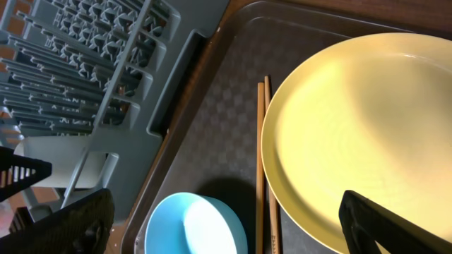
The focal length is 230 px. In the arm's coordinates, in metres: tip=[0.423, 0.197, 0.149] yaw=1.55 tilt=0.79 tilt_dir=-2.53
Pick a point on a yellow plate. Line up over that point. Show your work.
Yellow plate: at (357, 132)
Going straight down, the gripper lands at: (304, 185)
Gap right in the image ≈ 0.049 m
Gap up in the image ≈ 0.048 m
Image right, in the arm's axes = (cos(yaw), sin(yaw)) = (cos(1.55), sin(1.55)) = (0.021, 1.000)
Image up, in the arm's axes = (-sin(yaw), cos(yaw)) = (-1.000, 0.021)
Move = gap right * image right + gap up * image up = 0.049 * (0.021, 1.000) + 0.048 * (-1.000, 0.021) = (-0.047, 0.050) m
Target = tip + move = (0.423, 0.197) + (-0.047, 0.050) = (0.376, 0.247) m
Length of the move = sqrt((-0.047)^2 + 0.050^2) = 0.069 m
Lined up already (within 0.02 m)? 0.069 >= 0.02, so no
